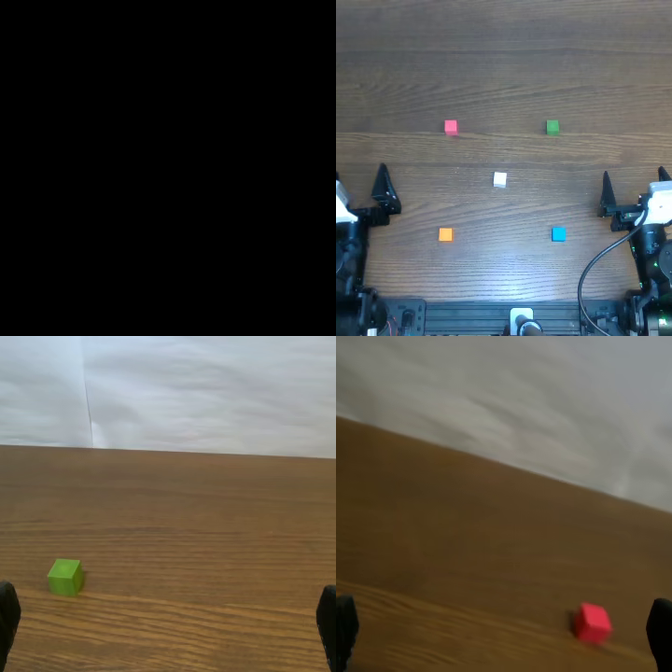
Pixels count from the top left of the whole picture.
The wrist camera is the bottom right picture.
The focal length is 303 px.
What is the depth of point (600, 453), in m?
0.616
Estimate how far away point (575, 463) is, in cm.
63.2
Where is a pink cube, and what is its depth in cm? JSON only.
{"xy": [592, 623], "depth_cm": 30.3}
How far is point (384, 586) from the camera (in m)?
0.300
